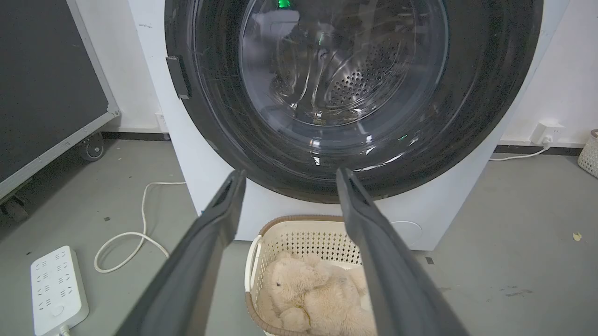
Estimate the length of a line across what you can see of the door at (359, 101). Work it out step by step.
Actual size ≈ 47.3 cm
Endpoints: (182, 101), (512, 101)
Apparent size = 512 − 182 = 330 px
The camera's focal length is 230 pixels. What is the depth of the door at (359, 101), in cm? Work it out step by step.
Depth = focal length × actual size ÷ apparent size = 230 × 47.3 ÷ 330 = 33.0 cm
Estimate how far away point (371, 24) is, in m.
0.332
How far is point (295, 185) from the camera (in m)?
0.421
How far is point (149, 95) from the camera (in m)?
0.984
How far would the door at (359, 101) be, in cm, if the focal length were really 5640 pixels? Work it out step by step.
Depth = focal length × actual size ÷ apparent size = 5640 × 47.3 ÷ 330 = 808.4 cm
